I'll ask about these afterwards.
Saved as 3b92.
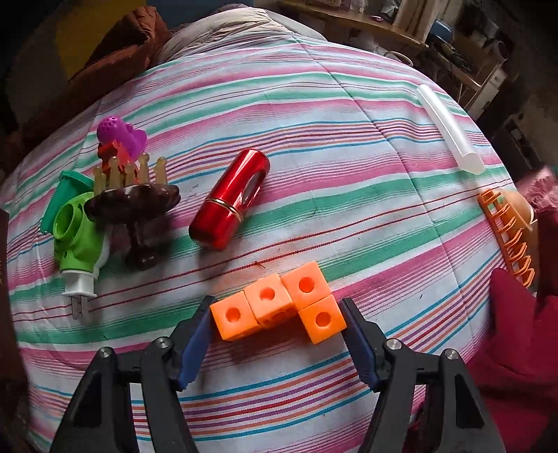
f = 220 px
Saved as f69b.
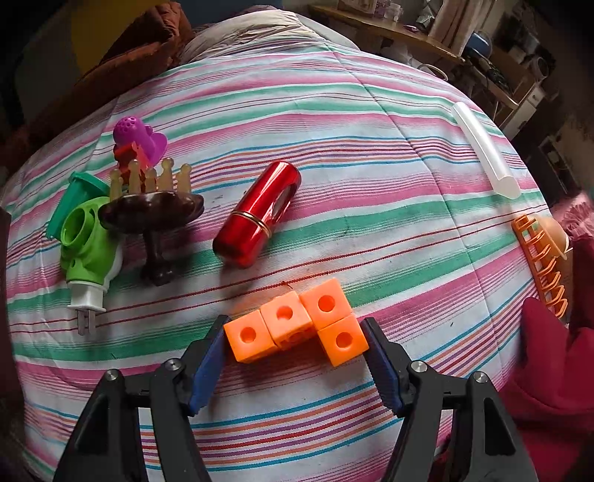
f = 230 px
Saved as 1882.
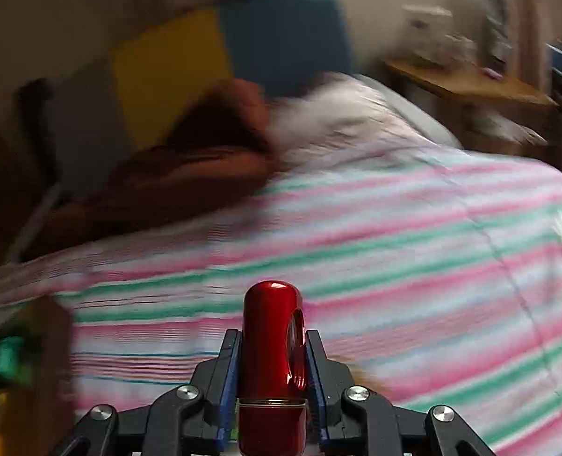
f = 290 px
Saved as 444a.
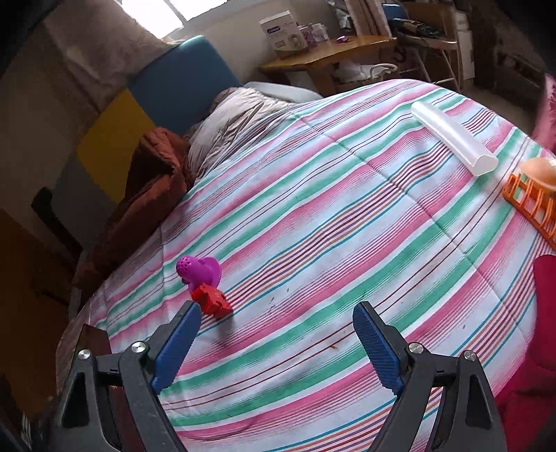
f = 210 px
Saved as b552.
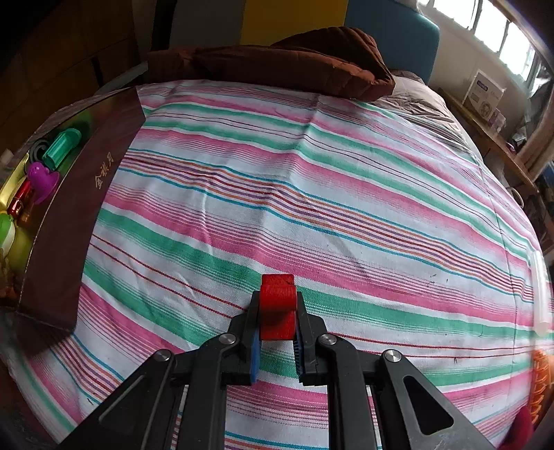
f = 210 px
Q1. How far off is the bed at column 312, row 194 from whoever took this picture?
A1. 17.1 centimetres

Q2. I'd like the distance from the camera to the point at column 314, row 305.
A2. 12.8 centimetres

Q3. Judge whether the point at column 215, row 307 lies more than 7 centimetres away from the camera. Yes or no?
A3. yes

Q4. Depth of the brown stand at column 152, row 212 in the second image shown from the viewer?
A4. 9.0 centimetres

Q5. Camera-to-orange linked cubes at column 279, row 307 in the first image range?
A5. 10.0 centimetres

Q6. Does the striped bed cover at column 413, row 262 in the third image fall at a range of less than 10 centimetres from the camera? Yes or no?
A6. no

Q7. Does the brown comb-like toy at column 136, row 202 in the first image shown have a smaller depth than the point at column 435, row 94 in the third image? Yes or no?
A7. yes

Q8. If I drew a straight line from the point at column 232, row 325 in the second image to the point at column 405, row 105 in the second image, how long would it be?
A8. 29.7 centimetres

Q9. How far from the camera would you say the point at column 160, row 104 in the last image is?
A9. 24.3 centimetres

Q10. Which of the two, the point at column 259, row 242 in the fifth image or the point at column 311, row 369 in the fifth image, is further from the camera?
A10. the point at column 259, row 242 in the fifth image

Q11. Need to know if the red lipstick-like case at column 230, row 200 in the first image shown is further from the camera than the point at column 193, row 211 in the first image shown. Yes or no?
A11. no

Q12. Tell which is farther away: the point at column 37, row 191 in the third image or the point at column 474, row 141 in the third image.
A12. the point at column 37, row 191 in the third image

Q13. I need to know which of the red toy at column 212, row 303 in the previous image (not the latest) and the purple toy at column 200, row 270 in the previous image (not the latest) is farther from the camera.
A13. the purple toy

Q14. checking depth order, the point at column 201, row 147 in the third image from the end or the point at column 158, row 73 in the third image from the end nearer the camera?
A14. the point at column 201, row 147 in the third image from the end

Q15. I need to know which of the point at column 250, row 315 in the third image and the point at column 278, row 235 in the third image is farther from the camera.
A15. the point at column 278, row 235 in the third image

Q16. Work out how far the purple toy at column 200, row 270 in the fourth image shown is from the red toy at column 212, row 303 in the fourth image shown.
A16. 6.2 centimetres

